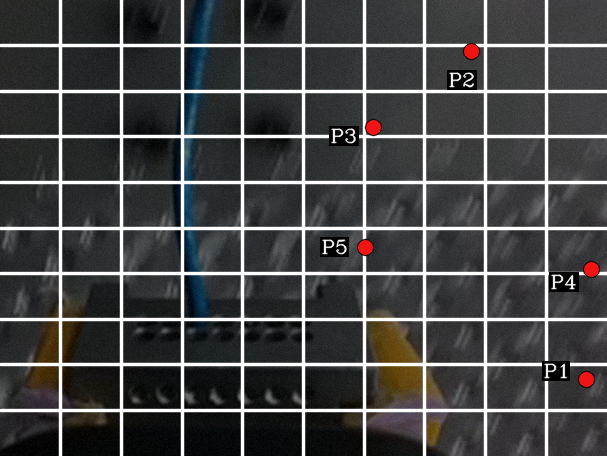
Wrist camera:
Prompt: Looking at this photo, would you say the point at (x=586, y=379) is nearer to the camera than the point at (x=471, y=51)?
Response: no

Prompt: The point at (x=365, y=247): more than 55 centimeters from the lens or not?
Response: no

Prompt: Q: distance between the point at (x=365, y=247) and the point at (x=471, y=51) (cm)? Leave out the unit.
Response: 5.6

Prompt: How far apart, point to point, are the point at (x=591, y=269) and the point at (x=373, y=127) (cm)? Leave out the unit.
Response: 7.5

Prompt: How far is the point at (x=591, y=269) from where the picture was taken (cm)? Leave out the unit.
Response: 23.9

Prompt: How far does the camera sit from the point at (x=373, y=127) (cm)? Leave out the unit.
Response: 21.2

